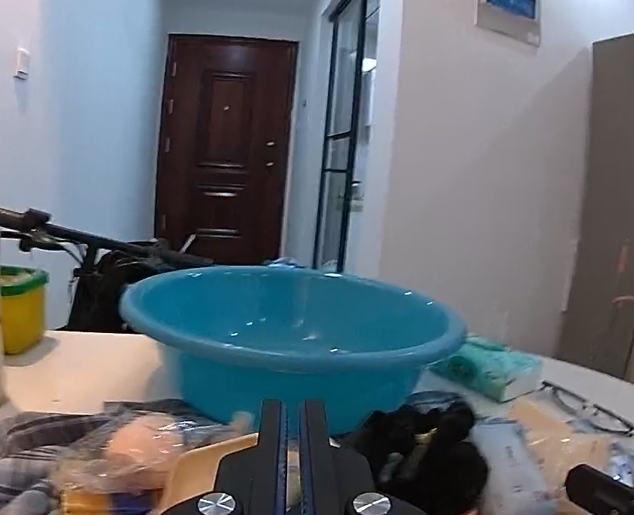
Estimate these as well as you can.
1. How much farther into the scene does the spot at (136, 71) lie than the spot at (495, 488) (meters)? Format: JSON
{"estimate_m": 2.53}
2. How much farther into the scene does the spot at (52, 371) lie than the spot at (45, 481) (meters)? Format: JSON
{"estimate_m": 0.20}
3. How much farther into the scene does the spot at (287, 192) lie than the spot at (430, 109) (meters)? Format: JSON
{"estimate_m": 2.56}
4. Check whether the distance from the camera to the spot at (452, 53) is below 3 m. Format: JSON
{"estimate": true}
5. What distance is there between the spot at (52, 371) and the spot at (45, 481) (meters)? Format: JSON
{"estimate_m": 0.23}
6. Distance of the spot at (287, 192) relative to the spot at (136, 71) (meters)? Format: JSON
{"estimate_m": 1.83}
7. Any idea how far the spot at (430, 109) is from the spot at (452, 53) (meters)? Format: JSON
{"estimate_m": 0.25}
